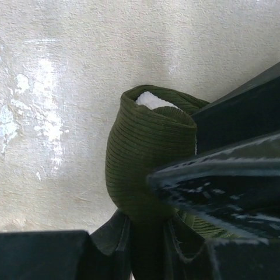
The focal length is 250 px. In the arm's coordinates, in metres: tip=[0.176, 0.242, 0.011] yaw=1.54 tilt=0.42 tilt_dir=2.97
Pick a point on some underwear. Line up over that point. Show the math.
Underwear: at (145, 151)
Going straight down, the gripper lands at: (147, 198)
Gap right in the picture: about -0.002 m
Gap up in the picture: about 0.045 m
Picture right, in the arm's axes = (cos(yaw), sin(yaw)) = (cos(1.54), sin(1.54)) = (0.031, 1.000)
Picture up, in the arm's axes = (-sin(yaw), cos(yaw)) = (-1.000, 0.031)
Move = gap right * picture right + gap up * picture up = -0.002 * (0.031, 1.000) + 0.045 * (-1.000, 0.031) = (-0.045, -0.001) m
Goal = tip + move = (0.176, 0.242) + (-0.045, -0.001) = (0.131, 0.241) m
Distance to move = sqrt((-0.045)^2 + (-0.001)^2) = 0.045 m
Lined up already (within 0.02 m)? 0.045 >= 0.02, so no
